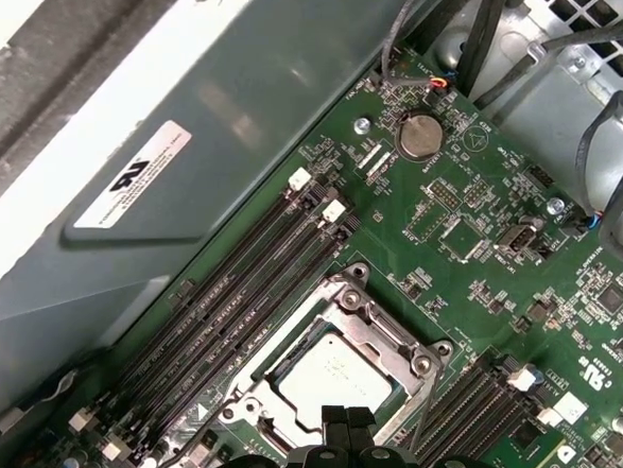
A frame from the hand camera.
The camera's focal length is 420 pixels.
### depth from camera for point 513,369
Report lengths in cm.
Approx. 18.2 cm.

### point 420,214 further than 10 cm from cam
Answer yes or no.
Yes.

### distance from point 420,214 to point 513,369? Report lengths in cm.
Approx. 8.1 cm.

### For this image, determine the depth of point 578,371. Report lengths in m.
Approx. 0.200 m.

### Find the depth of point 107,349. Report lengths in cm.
Approx. 20.3 cm.

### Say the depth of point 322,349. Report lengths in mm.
Approx. 194 mm.

